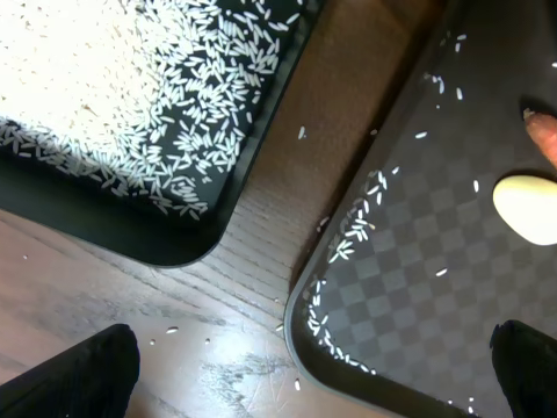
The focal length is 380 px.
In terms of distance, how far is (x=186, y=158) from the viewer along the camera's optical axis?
19.2 centimetres

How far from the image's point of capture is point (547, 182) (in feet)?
0.615

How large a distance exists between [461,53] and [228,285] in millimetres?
169

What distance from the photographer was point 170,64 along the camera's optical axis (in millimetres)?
181

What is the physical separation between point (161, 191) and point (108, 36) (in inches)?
2.91

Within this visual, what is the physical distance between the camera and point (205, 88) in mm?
184

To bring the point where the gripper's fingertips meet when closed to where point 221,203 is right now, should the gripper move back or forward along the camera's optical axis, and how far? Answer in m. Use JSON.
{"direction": "forward", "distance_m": 0.102}

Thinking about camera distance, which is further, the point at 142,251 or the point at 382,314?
the point at 382,314

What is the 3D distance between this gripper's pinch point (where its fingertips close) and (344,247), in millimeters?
110

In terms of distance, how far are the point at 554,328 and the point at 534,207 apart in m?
0.083

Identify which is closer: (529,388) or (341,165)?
(529,388)

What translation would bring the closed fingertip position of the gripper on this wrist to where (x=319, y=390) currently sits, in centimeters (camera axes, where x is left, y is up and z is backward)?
(-1.7, -7.5, -12.9)

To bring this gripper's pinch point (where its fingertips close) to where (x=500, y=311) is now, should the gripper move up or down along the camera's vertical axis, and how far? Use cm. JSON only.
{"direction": "down", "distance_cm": 2.7}

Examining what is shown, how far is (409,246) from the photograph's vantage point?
0.201 meters

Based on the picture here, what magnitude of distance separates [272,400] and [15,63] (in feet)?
0.716

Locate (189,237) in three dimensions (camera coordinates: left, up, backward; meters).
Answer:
(0.045, -0.014, -0.197)

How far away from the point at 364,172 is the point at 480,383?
153mm

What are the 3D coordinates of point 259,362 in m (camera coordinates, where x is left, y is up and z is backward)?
(0.011, -0.089, -0.220)

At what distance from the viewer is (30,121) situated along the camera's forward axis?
18.7 cm

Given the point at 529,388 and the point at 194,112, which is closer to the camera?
the point at 529,388

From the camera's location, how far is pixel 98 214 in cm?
18.9

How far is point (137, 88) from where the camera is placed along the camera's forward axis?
184 millimetres

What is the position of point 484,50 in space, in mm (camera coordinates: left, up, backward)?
(-103, 79, -178)

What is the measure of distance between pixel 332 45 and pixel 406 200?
86 mm

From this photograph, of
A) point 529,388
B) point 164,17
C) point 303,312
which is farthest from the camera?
point 303,312

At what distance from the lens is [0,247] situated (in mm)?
204

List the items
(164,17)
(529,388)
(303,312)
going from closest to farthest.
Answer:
(529,388) < (164,17) < (303,312)
